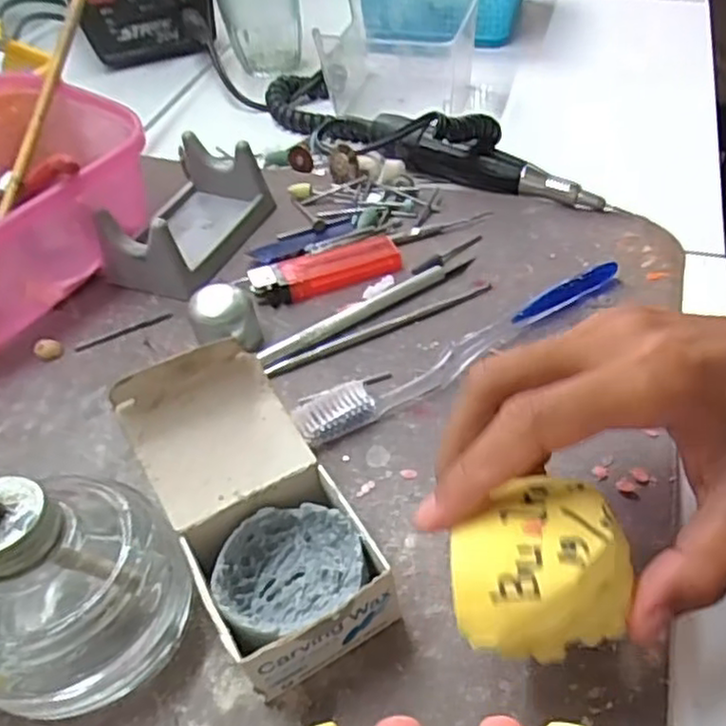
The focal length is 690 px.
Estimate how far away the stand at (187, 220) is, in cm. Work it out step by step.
Opposite edges: (110, 282), (253, 152)
Physical size across the line of sight ≈ 10.7 cm
Size in pixels = sqrt((253 - 110)^2 + (282 - 152)^2) = 193 px
Depth = focal length * physical size / size in pixels = 690 * 10.7 / 193 = 38.3 cm
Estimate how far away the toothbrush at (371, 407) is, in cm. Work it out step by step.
Opposite edges: (300, 430), (618, 283)
Physical size across the line of sight ≈ 16.9 cm
Size in pixels = sqrt((618 - 300)^2 + (430 - 283)^2) = 350 px
Depth = focal length * physical size / size in pixels = 690 * 16.9 / 350 = 33.3 cm
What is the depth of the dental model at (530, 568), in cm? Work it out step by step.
Opposite edges: (541, 476), (541, 663)
Physical size across the line of sight ≈ 5.5 cm
Size in pixels = 663 - 476 = 187 px
Depth = focal length * physical size / size in pixels = 690 * 5.5 / 187 = 20.3 cm
